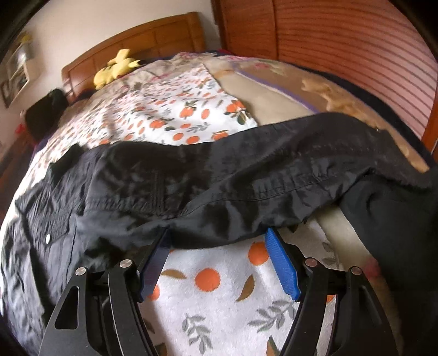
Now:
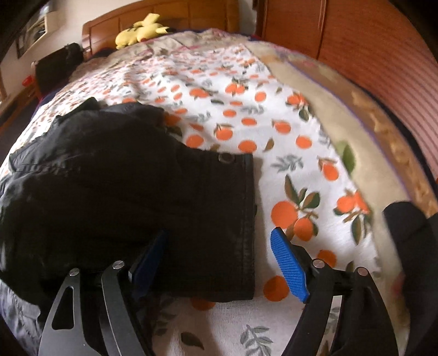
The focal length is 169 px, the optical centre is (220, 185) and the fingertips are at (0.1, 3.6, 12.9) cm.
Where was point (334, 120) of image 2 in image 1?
[276, 113]
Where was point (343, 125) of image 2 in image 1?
[284, 114]
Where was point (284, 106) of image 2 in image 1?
[224, 116]
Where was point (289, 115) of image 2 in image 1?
[228, 123]
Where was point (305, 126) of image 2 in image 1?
[242, 129]
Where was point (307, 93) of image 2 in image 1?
[250, 96]
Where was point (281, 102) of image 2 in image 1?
[221, 113]
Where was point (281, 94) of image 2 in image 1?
[221, 106]
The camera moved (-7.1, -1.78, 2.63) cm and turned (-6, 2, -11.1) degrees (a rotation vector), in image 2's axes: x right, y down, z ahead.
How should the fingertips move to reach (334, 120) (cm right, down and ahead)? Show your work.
Same point in image 1: (276, 113)
Lens distortion: too large to triangulate
Estimated depth ≈ 18.8 cm
Right of the camera ≈ 16.4 cm
Down from the camera ≈ -9.3 cm
From the fingertips = (right, down, depth) - fingertips = (16.4, -9.3, 18.8) - (0.1, 3.6, 12.9) = (16.3, -12.9, 5.9) cm
Between the fingers? no
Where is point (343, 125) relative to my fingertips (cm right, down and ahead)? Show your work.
Same point in image 1: (284, 114)
Lens distortion: too large to triangulate
Estimated depth ≈ 18.3 cm
Right of the camera ≈ 17.6 cm
Down from the camera ≈ -8.7 cm
From the fingertips = (right, down, depth) - fingertips = (17.6, -8.7, 18.3) - (0.1, 3.6, 12.9) = (17.5, -12.3, 5.4) cm
Between the fingers? no
